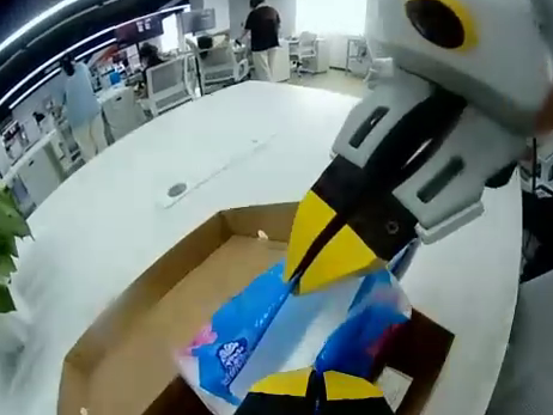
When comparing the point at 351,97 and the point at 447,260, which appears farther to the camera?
the point at 351,97

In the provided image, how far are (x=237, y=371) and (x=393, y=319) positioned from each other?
0.311ft

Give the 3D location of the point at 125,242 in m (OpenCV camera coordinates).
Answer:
(-0.272, 0.047, 0.390)

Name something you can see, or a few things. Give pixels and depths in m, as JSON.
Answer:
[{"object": "white table", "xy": [163, 181], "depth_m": 0.512}]

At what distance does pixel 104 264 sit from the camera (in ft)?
1.17

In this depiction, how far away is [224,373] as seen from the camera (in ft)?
0.33

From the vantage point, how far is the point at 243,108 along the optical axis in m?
0.79

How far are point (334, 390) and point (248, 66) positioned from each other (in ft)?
11.51

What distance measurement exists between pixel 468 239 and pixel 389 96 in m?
0.34

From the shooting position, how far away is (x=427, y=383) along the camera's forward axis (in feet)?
0.41

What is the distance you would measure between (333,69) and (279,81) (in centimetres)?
139.7

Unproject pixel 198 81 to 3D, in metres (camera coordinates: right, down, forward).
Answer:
(-1.065, -1.663, 2.910)

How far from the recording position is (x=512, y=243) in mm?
295

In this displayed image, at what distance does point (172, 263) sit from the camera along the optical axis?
29.6cm

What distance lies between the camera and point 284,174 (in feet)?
1.54

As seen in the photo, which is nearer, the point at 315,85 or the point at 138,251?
the point at 138,251

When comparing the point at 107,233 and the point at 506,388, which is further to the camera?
the point at 107,233

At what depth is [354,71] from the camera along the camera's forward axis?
3899 mm
